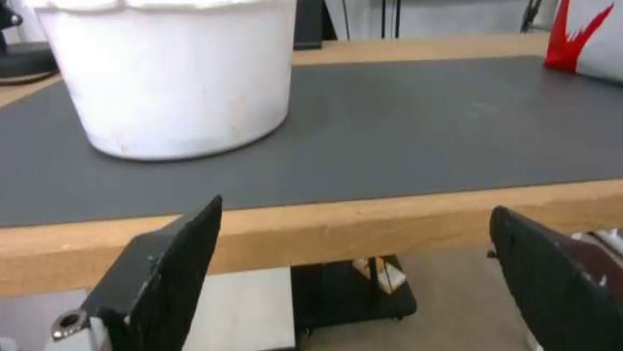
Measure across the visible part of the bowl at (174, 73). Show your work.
True size ≈ 18.5 cm
Endpoints: (63, 78), (291, 68)
Size in pixels = √((291 - 63)² + (78 - 68)²) = 228 px
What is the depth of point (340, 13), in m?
3.03
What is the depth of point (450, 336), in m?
1.30
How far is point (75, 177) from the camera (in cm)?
27.7
